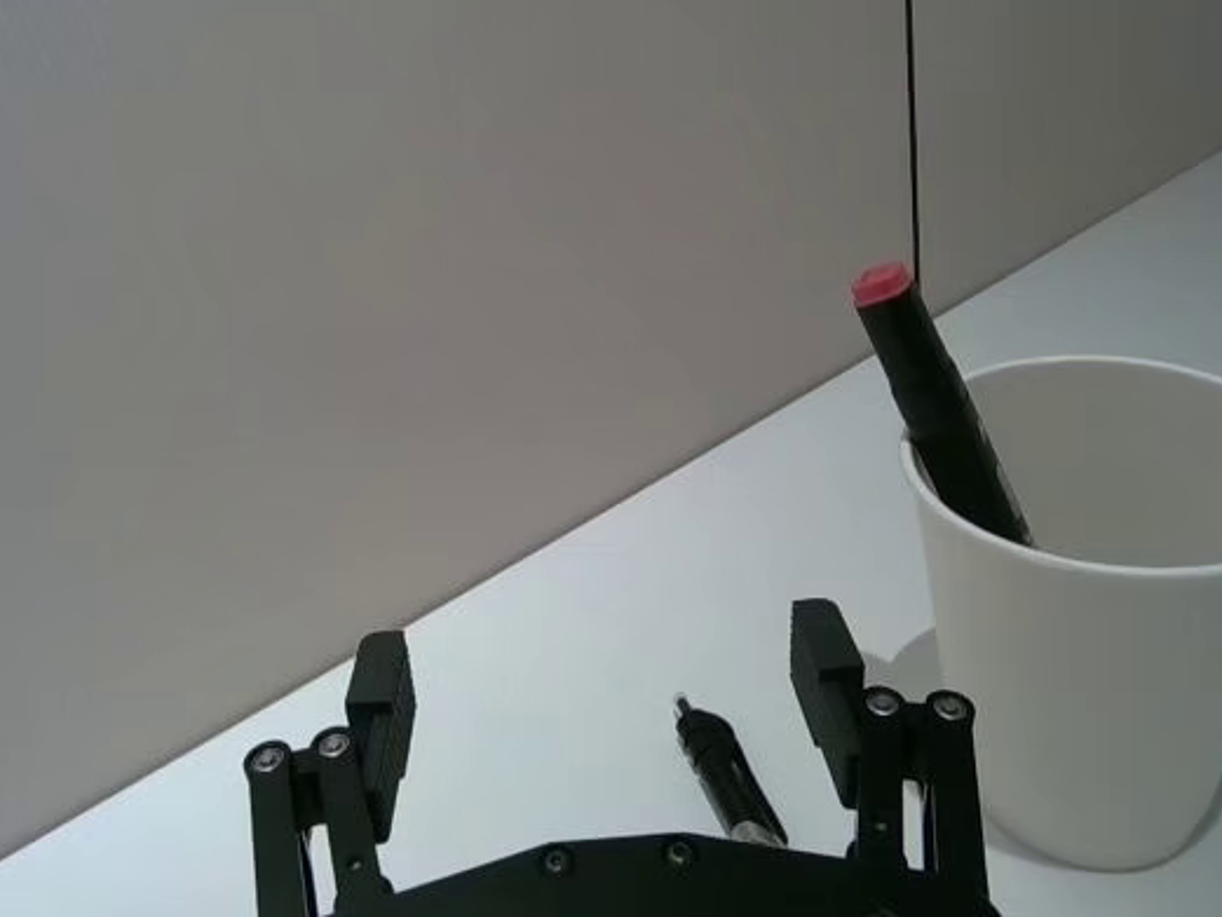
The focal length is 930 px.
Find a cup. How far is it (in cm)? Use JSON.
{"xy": [1110, 646], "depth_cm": 19.7}
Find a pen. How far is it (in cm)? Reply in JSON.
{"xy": [932, 399], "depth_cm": 23.0}
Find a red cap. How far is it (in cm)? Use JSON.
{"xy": [885, 282], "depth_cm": 21.9}
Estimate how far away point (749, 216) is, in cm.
41.5
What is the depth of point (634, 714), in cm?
32.5
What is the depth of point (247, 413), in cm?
31.5
